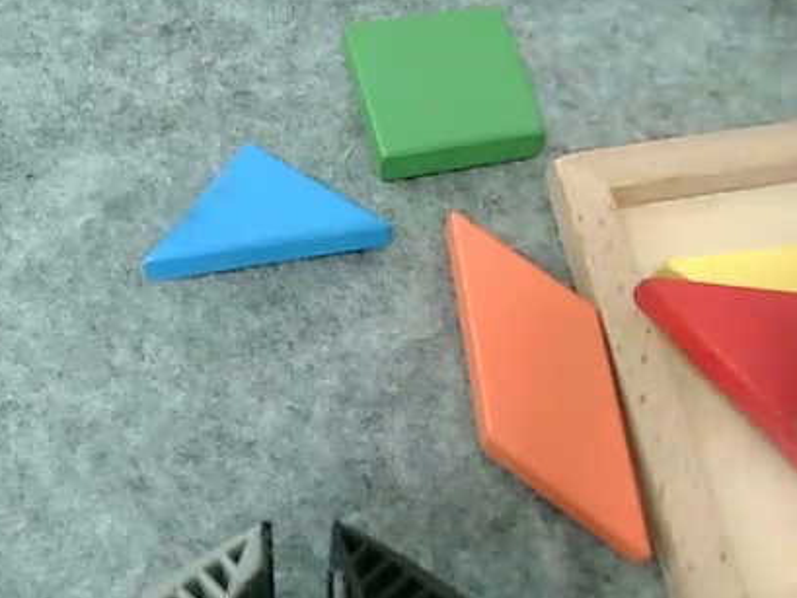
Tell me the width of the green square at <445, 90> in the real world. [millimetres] Probably around 35 mm.
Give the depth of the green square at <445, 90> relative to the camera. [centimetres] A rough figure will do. The depth is 17 cm.
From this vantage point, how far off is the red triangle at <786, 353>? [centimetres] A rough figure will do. 15 cm or so.
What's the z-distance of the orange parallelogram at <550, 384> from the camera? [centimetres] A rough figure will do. 15 cm or so.
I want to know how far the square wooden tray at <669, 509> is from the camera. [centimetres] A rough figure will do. About 15 cm.
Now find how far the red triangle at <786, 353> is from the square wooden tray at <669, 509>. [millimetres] Close to 34 mm.
